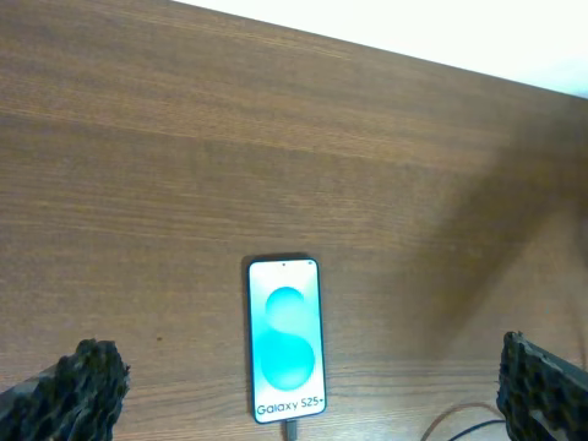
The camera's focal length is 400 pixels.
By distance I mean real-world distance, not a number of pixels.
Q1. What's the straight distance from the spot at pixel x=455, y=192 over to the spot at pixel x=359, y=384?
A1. The actual distance between the spot at pixel x=455, y=192 and the spot at pixel x=359, y=384 is close to 26.5 cm.

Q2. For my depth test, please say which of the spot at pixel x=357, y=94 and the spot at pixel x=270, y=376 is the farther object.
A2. Given the spot at pixel x=357, y=94 and the spot at pixel x=270, y=376, the farther one from the lens is the spot at pixel x=357, y=94.

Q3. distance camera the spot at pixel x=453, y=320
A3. In camera coordinates, the spot at pixel x=453, y=320 has a depth of 47.5 cm.

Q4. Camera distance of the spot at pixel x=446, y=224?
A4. The spot at pixel x=446, y=224 lies at roughly 49.3 cm from the camera.

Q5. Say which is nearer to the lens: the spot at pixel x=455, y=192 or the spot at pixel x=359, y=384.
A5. Checking the spot at pixel x=455, y=192 against the spot at pixel x=359, y=384, the one with less depth is the spot at pixel x=359, y=384.

